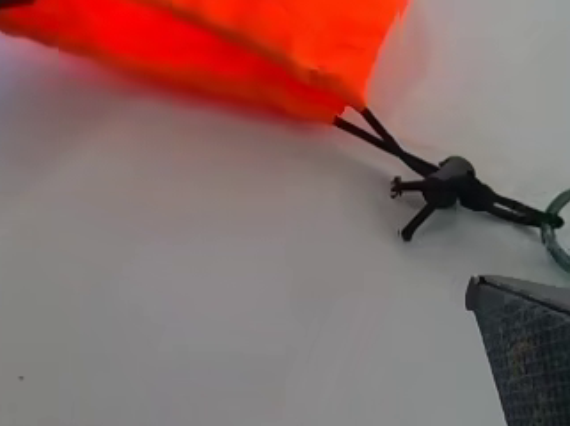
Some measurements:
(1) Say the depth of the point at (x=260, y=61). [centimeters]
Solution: ~20.9 centimeters
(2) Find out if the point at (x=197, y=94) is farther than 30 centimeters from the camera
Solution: No
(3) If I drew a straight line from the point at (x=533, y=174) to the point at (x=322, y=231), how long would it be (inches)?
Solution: ~2.7 inches
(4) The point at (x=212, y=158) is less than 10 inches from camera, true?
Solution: Yes
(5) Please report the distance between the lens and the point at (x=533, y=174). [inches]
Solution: ~8.6 inches
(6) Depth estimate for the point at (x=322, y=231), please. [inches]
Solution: ~7.6 inches
